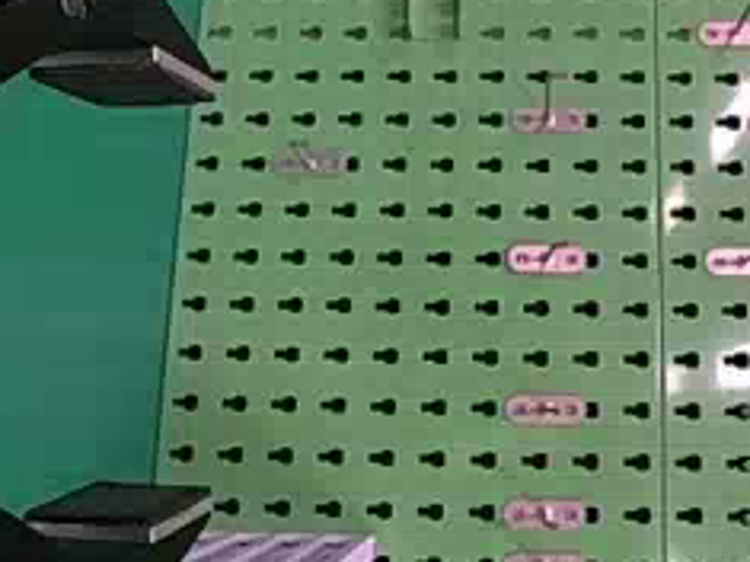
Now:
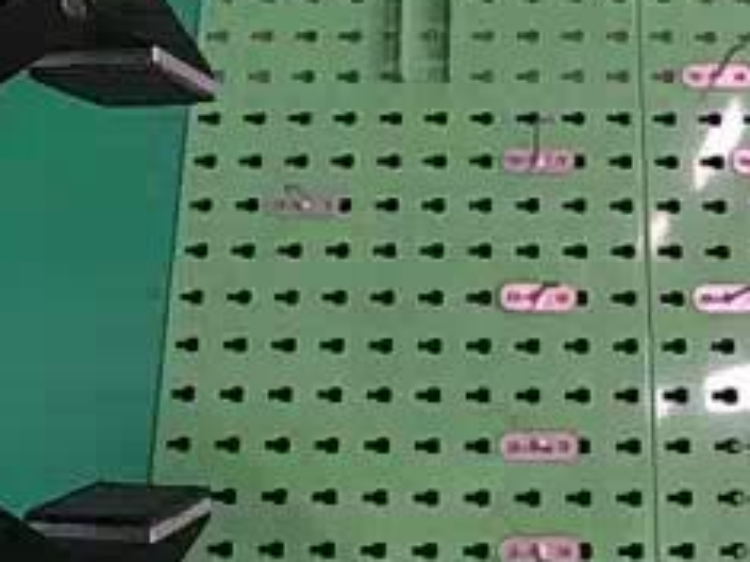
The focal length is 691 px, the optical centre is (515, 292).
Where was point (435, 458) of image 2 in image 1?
[441, 419]
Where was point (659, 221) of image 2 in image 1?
[672, 183]
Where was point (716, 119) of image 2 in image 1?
[733, 78]
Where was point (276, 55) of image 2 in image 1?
[283, 12]
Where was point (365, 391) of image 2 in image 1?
[372, 352]
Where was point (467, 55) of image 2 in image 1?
[478, 12]
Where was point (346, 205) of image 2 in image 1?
[353, 164]
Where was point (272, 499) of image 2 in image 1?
[278, 458]
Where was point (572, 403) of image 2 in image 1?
[581, 367]
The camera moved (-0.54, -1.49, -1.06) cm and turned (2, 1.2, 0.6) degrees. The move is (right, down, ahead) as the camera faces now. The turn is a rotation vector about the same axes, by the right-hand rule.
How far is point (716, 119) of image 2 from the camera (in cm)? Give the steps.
In image 1: (733, 78)
Lens distortion: small
Without the rotation = (733, 78) rotated by (-2, -1.2, -0.6) degrees = (713, 103)
Disparity in y = 103 - 119 = -16 px
Pixels from centre = 103 - 292 = -189 px
Depth = (focal length * move down - pixels from centre * move ahead) / disparity = (691 * (-1.49) - (-189) * (-1.06)) / (-16) = (-1029.59 - 200.34) / (-16) = -1229.93 / (-16) = 76.9 cm
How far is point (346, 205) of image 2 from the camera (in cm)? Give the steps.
In image 1: (353, 164)
Lens distortion: small
Without the rotation = (353, 164) rotated by (-2, -1.2, -0.6) degrees = (337, 190)
Disparity in y = 190 - 205 = -15 px
Pixels from centre = 190 - 292 = -102 px
Depth = (focal length * move down - pixels from centre * move ahead) / disparity = (691 * (-1.49) - (-102) * (-1.06)) / (-15) = (-1029.59 - 108.12) / (-15) = -1137.71 / (-15) = 75.8 cm
